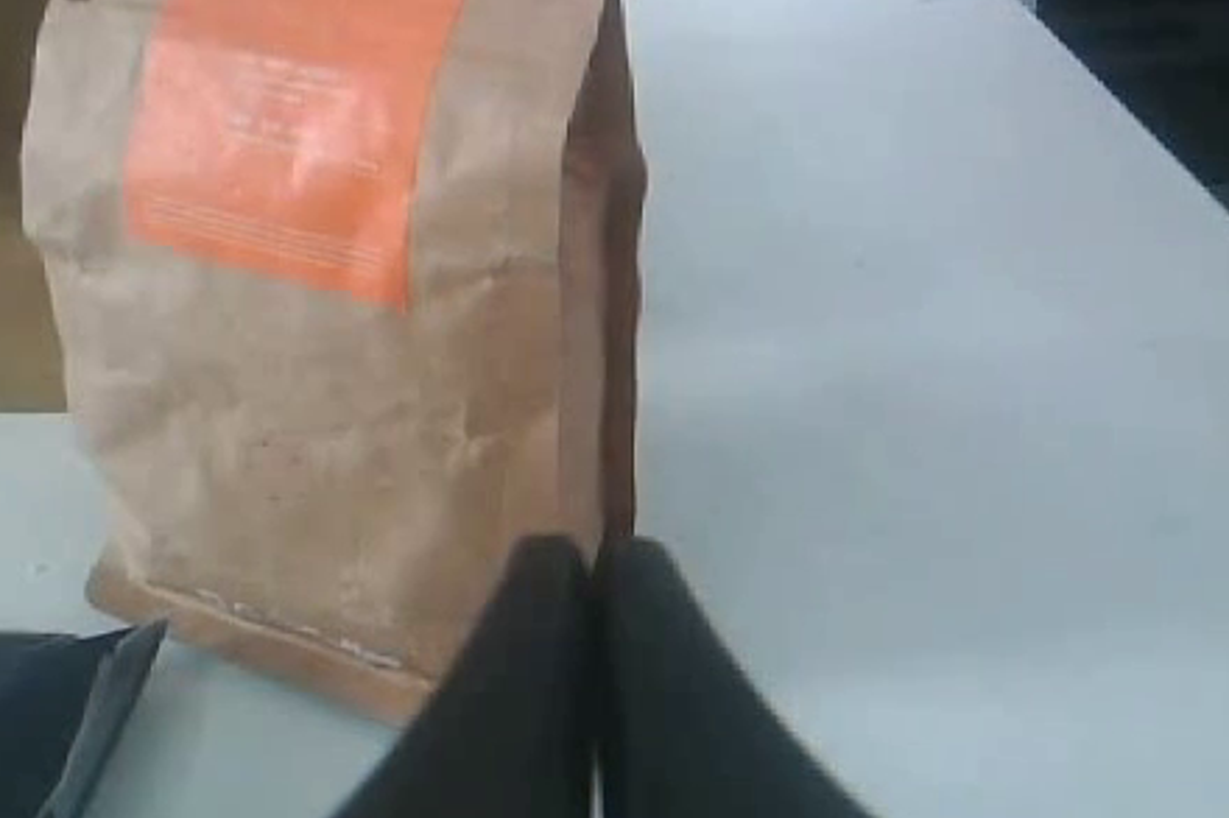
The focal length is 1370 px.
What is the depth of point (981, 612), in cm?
32.9
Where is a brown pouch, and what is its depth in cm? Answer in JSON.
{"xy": [336, 166], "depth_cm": 26.5}
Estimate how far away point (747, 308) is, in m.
0.431
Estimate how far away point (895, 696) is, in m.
0.311
